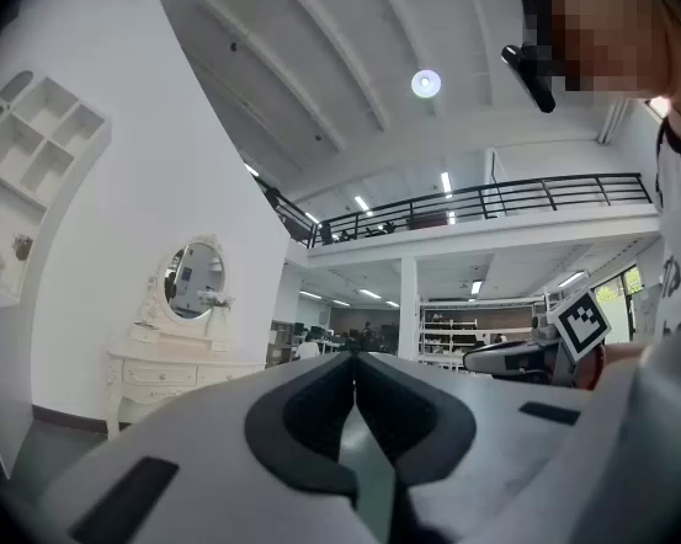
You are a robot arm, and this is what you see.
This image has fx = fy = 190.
Give me the difference in range between point (393, 163) and point (414, 316), the first being farther. Tell me briefly. by 4.4ft
how much further back is point (435, 175) compared to point (214, 238)
Answer in a sentence. That's about 10.5ft.
For point (240, 136) and point (431, 126), how much farther from the camera is the first? Answer in a sentence. It's 2.8ft deeper.
Find the depth of point (456, 171). Tell me briefly. Around 13.9ft.
What distance is there between point (414, 316) and point (435, 175)? Tell me briefly. Close to 13.9ft.
